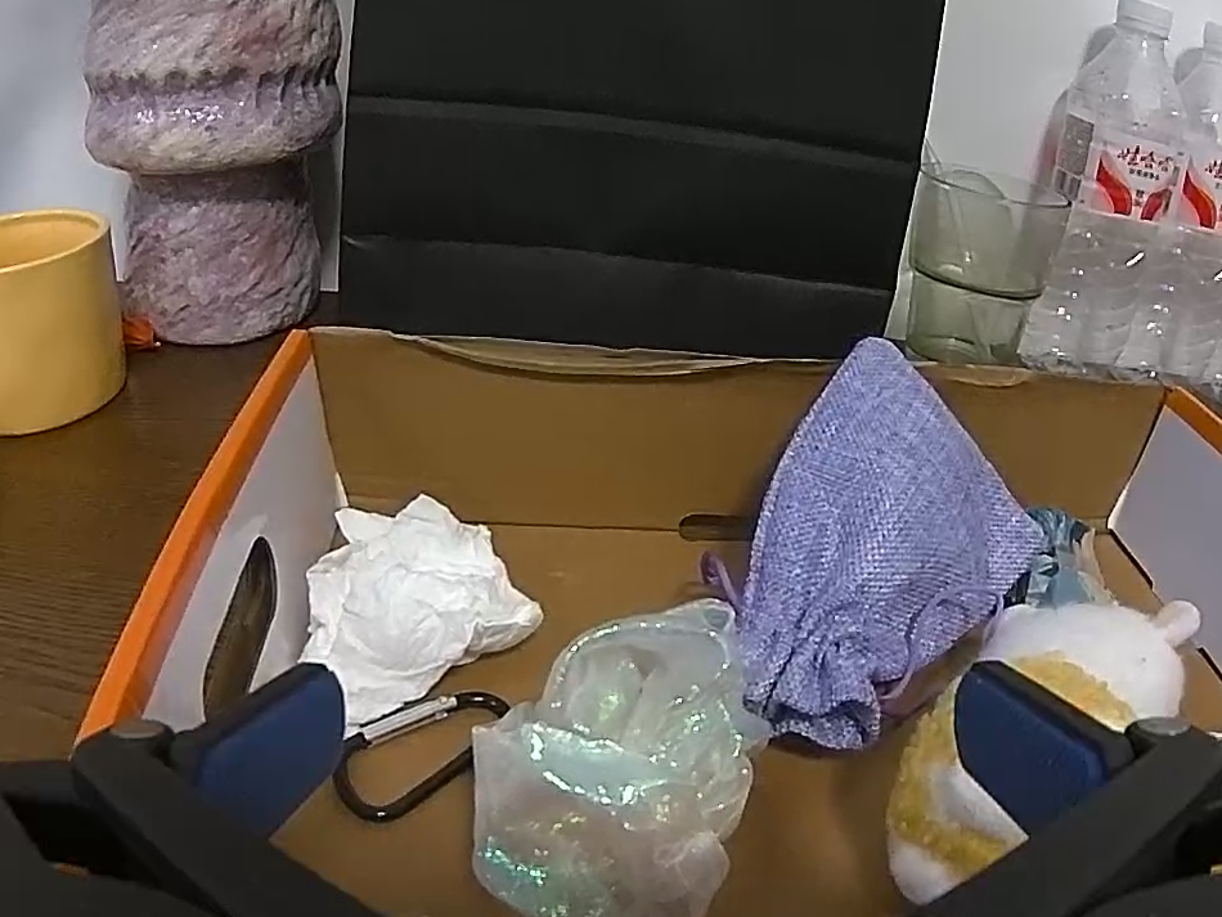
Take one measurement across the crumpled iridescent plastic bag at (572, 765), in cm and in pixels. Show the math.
Physical size ≈ 5.8 cm
Opposite edges: (473, 764), (752, 767)
Size in pixels = √((752 − 473)² + (767 − 764)²) = 279 px
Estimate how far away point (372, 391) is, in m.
0.312
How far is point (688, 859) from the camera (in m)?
0.178
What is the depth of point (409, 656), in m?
0.248
